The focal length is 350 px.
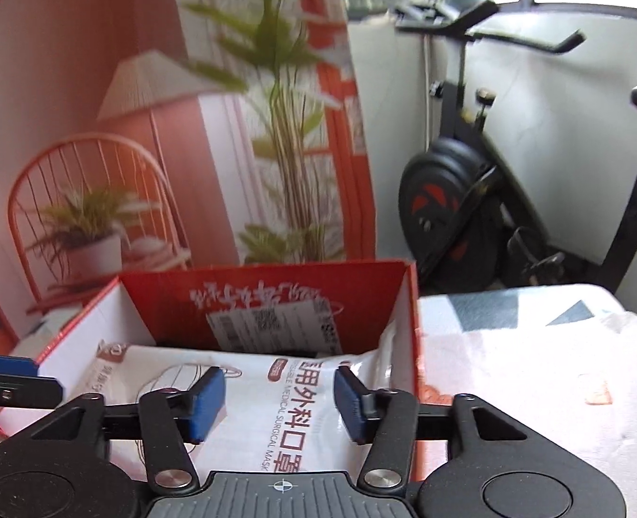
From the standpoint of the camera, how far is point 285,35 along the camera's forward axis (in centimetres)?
70.0

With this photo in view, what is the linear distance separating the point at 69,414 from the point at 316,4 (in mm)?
903

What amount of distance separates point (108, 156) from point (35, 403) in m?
0.668

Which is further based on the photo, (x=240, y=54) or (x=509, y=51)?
(x=509, y=51)

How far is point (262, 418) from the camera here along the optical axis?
20.8 centimetres

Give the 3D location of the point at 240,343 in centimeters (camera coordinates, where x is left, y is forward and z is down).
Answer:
(8.0, 35.2, 8.7)

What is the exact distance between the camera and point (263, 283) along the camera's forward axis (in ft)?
1.039

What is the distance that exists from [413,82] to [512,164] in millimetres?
477

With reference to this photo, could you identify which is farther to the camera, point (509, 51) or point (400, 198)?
point (400, 198)

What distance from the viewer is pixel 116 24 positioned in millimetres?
541

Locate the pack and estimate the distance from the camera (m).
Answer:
[285,415], 0.209 m

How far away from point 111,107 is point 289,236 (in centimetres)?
52.9

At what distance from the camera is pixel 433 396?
30.8 cm

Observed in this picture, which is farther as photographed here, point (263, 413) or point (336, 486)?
point (263, 413)

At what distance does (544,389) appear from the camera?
28.5 centimetres

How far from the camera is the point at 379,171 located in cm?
128.2

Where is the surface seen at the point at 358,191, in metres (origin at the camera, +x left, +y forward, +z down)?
(-0.107, 0.919, -0.178)

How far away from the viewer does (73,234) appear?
0.673 meters
